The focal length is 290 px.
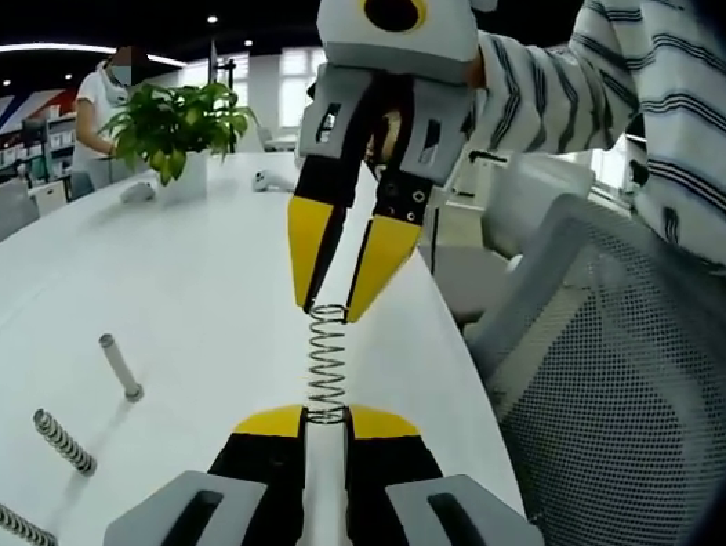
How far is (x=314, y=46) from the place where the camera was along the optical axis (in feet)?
13.638

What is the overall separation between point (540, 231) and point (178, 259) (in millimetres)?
442

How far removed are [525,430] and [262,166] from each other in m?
1.255

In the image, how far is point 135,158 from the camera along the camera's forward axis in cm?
53.1

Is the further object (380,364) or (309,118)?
(380,364)

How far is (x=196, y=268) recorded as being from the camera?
34.2 centimetres

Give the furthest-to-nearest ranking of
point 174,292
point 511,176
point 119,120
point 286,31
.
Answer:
point 286,31
point 511,176
point 119,120
point 174,292

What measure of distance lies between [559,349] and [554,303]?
0.128 ft

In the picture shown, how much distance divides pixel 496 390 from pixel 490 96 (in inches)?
9.74

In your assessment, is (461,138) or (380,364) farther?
(380,364)

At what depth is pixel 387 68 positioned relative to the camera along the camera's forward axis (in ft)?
0.403

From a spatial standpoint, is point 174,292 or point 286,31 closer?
point 174,292

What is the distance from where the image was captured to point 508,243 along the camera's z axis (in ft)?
3.794

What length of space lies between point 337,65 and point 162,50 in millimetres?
6055

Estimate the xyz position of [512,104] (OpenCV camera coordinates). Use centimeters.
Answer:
(12.4, -13.3, 18.4)

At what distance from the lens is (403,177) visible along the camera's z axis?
4.83 inches

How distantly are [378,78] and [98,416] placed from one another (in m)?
0.293

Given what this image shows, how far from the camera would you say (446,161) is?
122mm

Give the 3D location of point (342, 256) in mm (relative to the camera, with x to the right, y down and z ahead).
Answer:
(-28, -23, 406)

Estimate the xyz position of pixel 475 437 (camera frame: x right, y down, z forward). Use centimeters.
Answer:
(8.2, 11.4, 17.2)

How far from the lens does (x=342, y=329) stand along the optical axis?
0.879 feet

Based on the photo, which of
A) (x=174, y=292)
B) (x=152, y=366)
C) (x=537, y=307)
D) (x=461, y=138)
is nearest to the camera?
(x=461, y=138)

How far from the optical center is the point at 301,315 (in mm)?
280
